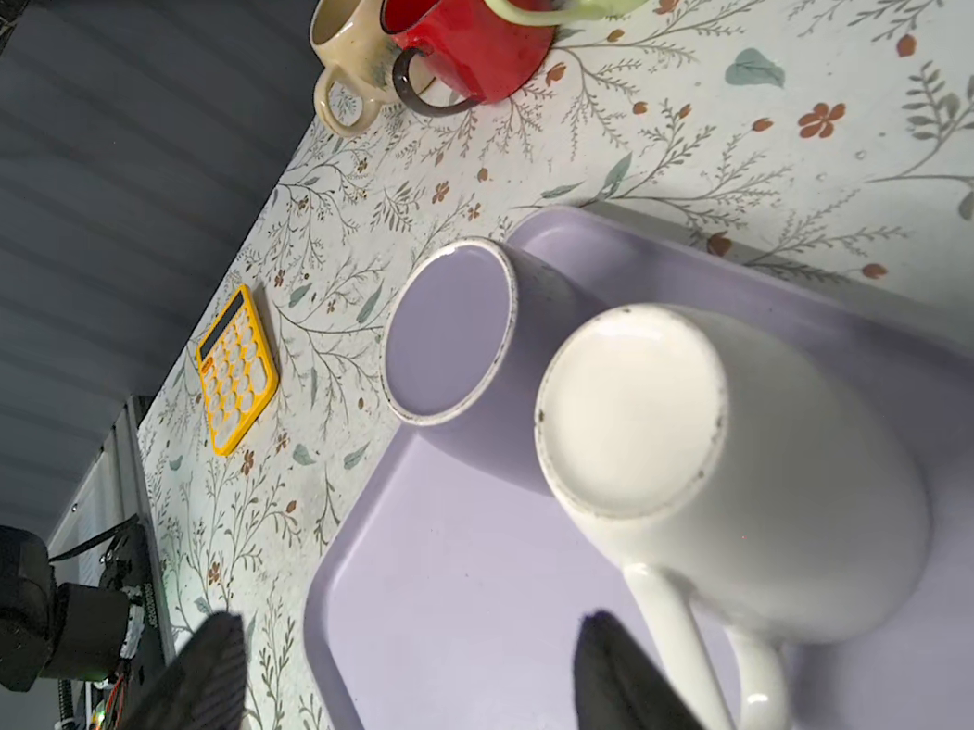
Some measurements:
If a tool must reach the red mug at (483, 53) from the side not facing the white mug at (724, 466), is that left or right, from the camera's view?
Left.
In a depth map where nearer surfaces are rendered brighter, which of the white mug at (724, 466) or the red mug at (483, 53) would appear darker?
The red mug.
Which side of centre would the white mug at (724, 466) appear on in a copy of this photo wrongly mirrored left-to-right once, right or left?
Left.
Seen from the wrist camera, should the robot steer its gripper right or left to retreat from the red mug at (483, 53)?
Left.
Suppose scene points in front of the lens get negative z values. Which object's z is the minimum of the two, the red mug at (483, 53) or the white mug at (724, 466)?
The red mug.
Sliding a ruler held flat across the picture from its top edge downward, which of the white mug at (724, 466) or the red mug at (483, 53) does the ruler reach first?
The red mug.
